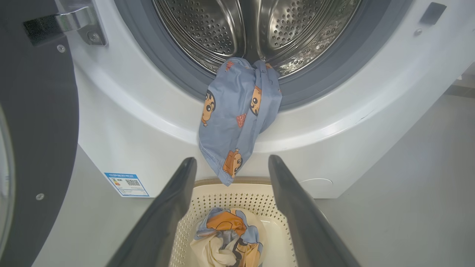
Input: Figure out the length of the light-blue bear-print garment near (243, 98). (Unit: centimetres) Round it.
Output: Probably 19cm.
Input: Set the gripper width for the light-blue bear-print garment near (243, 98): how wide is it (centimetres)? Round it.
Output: Somewhere near 9cm.
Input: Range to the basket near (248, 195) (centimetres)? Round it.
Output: About 41cm from the camera.
